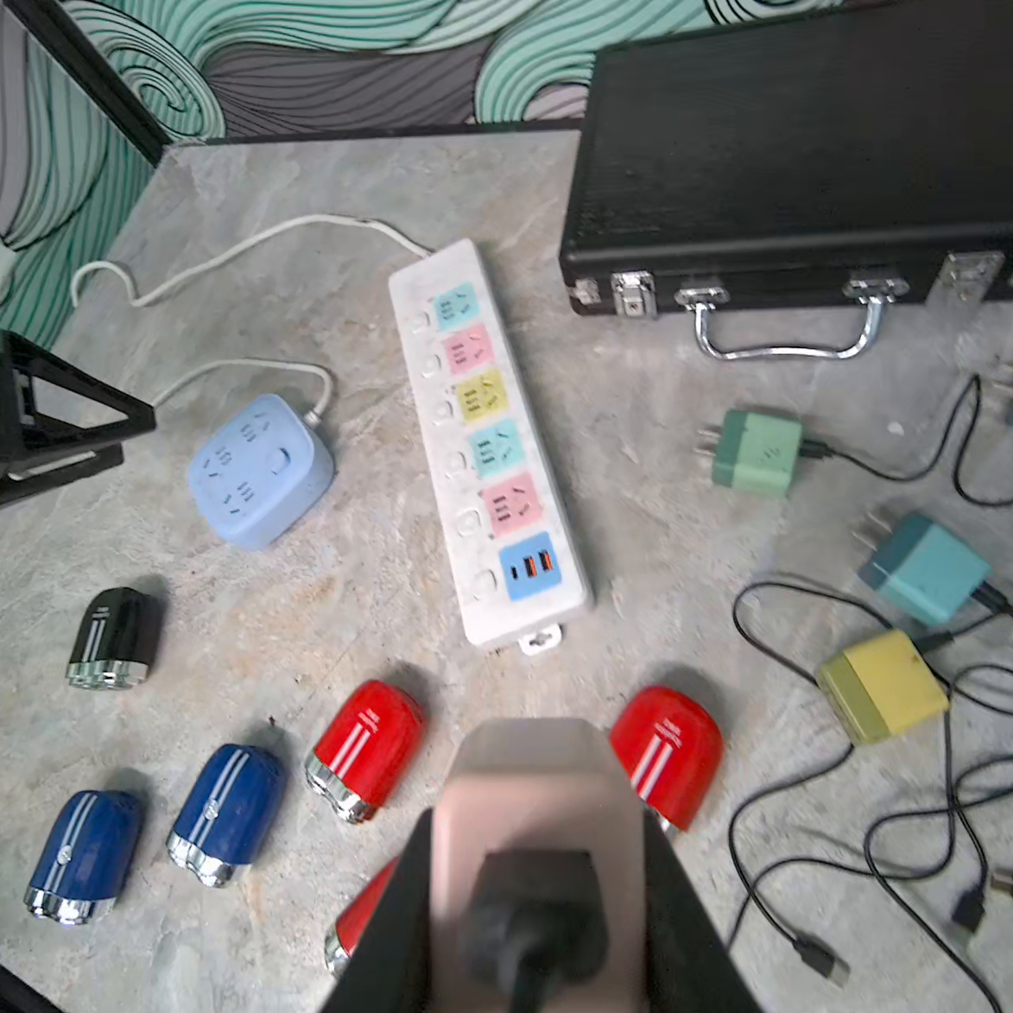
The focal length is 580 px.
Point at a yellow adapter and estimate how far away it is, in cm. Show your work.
Location: (885, 693)
Edges: (839, 714), (925, 662)
Apparent size = √((925 − 839)² + (714 − 662)²) = 100 px
Physical size ≈ 5.0 cm
Depth = focal length × physical size / apparent size = 580 × 5.0 / 100 = 29.0 cm
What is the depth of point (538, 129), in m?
0.567
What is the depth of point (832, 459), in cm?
36.8
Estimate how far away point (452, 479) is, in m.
0.394
